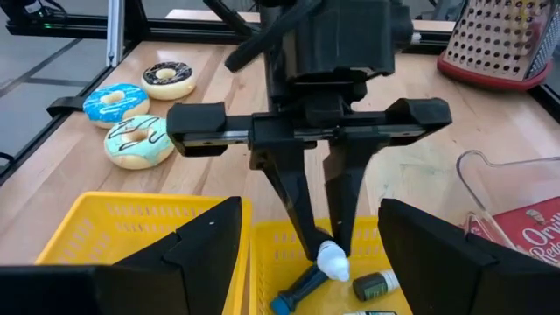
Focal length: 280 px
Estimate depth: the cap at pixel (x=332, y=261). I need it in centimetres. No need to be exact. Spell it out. sixteen centimetres
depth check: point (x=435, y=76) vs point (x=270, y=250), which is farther point (x=435, y=76)
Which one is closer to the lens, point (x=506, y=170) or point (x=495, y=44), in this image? point (x=506, y=170)
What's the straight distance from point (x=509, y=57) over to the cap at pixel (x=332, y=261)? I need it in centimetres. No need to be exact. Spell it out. forty-five centimetres
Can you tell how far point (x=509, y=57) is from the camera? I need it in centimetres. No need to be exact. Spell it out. forty-two centimetres
